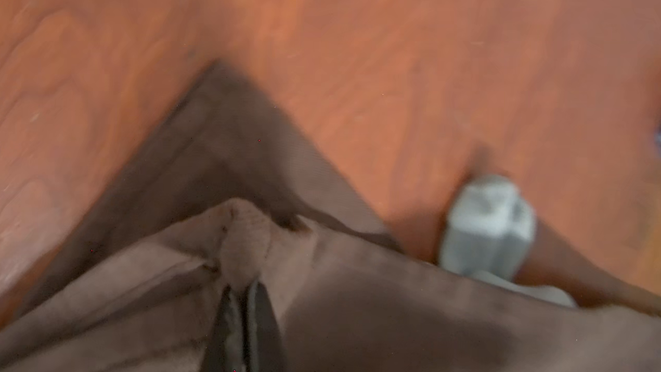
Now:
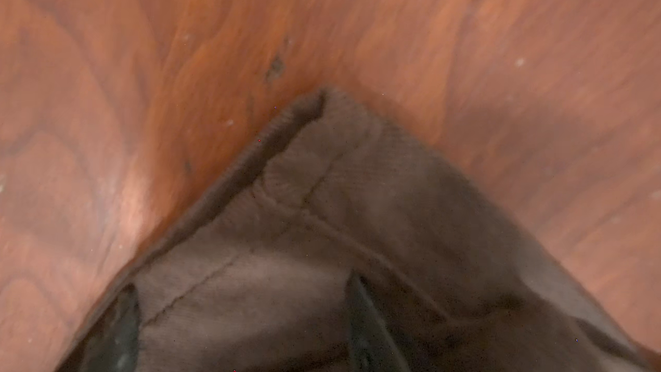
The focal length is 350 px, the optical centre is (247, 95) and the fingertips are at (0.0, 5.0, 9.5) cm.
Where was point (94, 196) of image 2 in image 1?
[91, 124]
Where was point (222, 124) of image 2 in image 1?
[165, 81]
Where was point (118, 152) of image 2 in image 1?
[109, 97]
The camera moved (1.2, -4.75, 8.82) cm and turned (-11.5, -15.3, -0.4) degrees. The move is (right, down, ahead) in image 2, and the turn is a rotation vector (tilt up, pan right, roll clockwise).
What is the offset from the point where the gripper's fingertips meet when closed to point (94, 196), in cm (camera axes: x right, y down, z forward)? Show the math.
Same point in image 1: (91, 124)
Lens distortion: small
Without the rotation = (91, 124) rotated by (11.5, 15.3, 0.4) degrees = (193, 53)
Parallax in y = 53 − 196 = -143 px
Pixels from centre = 53 − 95 = -42 px
Depth = (focal length × move down − pixels from centre × move ahead) ÷ parallax = (350 × (-4.75) − (-42) × 8.82) ÷ (-143) = (-1662.5 − (-370.44)) ÷ (-143) = -1292.06 ÷ (-143) = 9.0 cm
Right of the camera ≈ -3.9 cm
Down from the camera ≈ 2.4 cm
Offset = (right, down, depth) − fingertips = (-3.9, 2.4, 9.0) − (0.0, 5.0, 9.5) = (-3.9, -2.6, -0.5) cm
Is that point where the fingertips would close? no
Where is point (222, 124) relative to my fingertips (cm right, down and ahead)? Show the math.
Same point in image 1: (165, 81)
Lens distortion: small
Without the rotation = (165, 81) rotated by (11.5, 15.3, 0.4) degrees = (260, 10)
Parallax in y = 10 − 124 = -114 px
Pixels from centre = 10 − 95 = -85 px
Depth = (focal length × move down − pixels from centre × move ahead) ÷ parallax = (350 × (-4.75) − (-85) × 8.82) ÷ (-114) = (-1662.5 − (-749.7)) ÷ (-114) = -912.8 ÷ (-114) = 8.0 cm
Right of the camera = (x − centre x) × depth ÷ focal length = (222 − 247) × 8.0 ÷ 350 = -0.6 cm
Down from the camera = (y − centre y) × depth ÷ focal length = (124 − 95) × 8.0 ÷ 350 = 0.7 cm
Offset = (right, down, depth) − fingertips = (-0.6, 0.7, 8.0) − (0.0, 5.0, 9.5) = (-0.6, -4.3, -1.5) cm
Is that point where the fingertips would close? no
